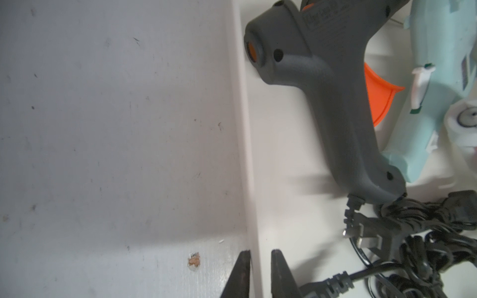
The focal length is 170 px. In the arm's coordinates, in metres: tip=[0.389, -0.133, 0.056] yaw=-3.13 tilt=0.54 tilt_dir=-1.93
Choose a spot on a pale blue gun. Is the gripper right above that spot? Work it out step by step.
Pale blue gun: pixel (441, 21)
Where the gripper would land: (236, 225)
Offset right in the image: about 0.136 m
Offset up in the image: about 0.134 m
Image right, in the arm's axes = (cos(yaw), sin(yaw)) = (cos(-3.13), sin(-3.13)) = (-1.000, -0.012)
Image up, in the arm's axes = (-sin(yaw), cos(yaw)) = (0.012, -1.000)
Move = offset right * image right + offset up * image up = 0.136 * (-1.000, -0.012) + 0.134 * (0.012, -1.000) = (-0.134, -0.136) m
Goal = tip + move = (0.389, -0.133) + (-0.134, -0.136) = (0.255, -0.269) m
Length of the move = sqrt((-0.134)^2 + (-0.136)^2) = 0.191 m
Lined up (within 0.02 m)? 0.191 >= 0.02, so no
